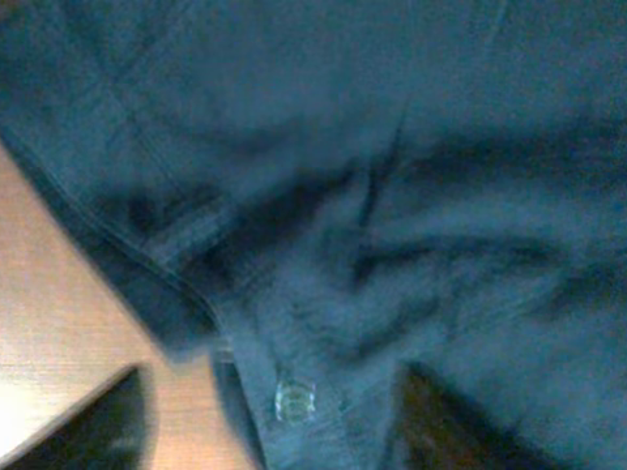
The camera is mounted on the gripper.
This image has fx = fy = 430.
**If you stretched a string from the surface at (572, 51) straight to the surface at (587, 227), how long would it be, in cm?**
They're about 9.8 centimeters apart.

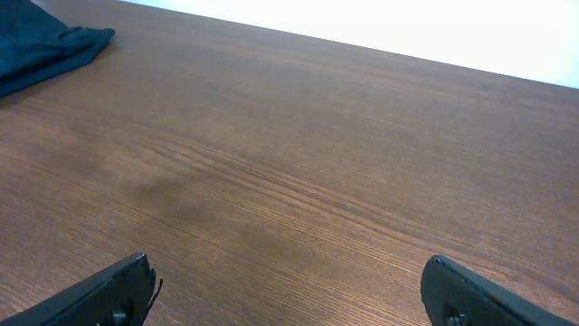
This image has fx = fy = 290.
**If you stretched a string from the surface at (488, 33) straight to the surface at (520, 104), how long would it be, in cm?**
They're about 13.8 centimeters apart.

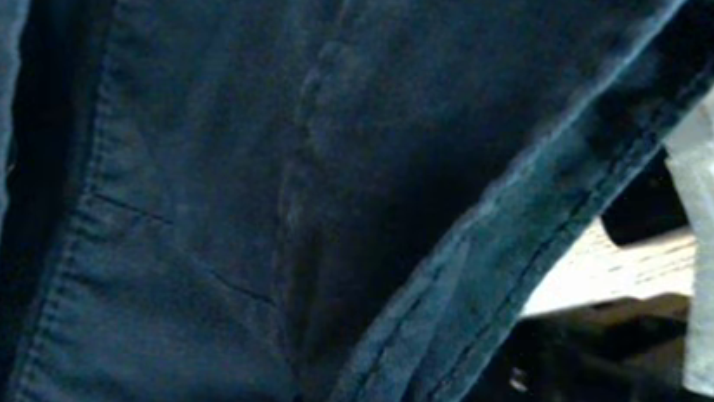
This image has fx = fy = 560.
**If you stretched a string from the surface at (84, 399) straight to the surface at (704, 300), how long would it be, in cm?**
They're about 15.8 centimeters apart.

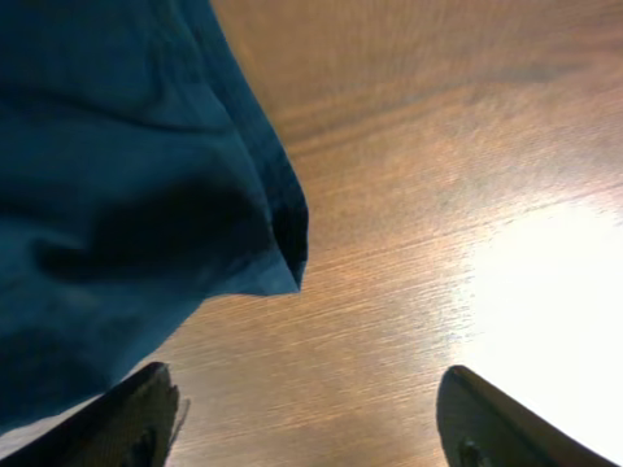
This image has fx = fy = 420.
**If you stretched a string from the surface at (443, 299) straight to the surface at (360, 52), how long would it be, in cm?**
They're about 16.1 centimeters apart.

